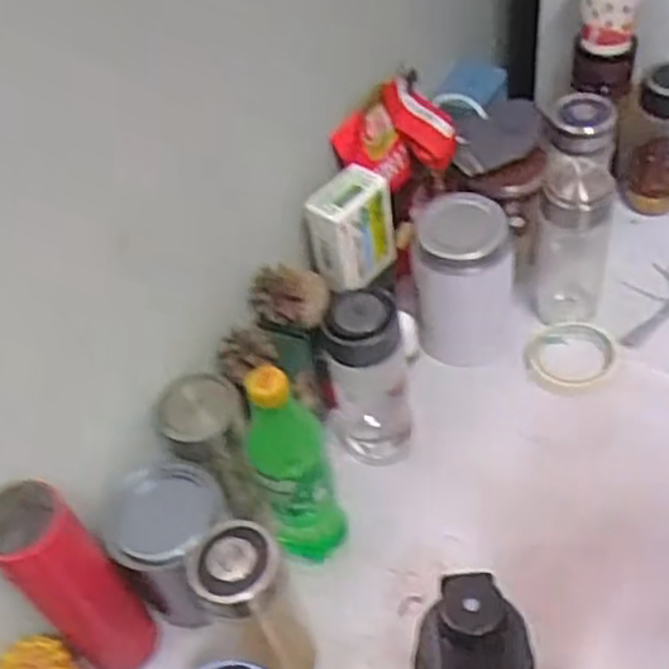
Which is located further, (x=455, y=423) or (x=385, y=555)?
(x=455, y=423)

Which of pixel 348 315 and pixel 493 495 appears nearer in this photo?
pixel 348 315

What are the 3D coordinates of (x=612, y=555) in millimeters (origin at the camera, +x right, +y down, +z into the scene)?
(242, 192, 727)

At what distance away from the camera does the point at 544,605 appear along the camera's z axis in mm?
707

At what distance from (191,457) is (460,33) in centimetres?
49.5

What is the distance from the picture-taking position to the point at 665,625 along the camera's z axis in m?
0.680

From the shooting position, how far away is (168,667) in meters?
0.716

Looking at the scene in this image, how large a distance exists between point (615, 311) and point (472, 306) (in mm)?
148

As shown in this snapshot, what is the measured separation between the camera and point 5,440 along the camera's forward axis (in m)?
0.921

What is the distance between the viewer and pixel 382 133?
85.2 cm

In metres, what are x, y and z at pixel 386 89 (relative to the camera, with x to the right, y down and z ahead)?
(0.050, -0.230, 0.818)

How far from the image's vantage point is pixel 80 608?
0.633m

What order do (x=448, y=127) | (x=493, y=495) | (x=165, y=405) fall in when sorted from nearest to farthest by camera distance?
(x=165, y=405) → (x=493, y=495) → (x=448, y=127)

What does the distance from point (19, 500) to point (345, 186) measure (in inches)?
14.91

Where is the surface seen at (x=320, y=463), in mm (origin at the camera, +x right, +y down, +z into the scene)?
(-10, 101, 663)

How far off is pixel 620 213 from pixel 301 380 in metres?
0.410

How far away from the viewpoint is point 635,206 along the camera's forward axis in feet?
3.098

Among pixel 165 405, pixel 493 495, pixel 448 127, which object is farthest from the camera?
pixel 448 127

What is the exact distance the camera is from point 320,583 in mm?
737

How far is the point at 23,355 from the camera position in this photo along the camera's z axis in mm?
873

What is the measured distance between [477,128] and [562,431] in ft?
1.061

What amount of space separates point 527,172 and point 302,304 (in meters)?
0.269

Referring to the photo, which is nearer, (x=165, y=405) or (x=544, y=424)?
(x=165, y=405)
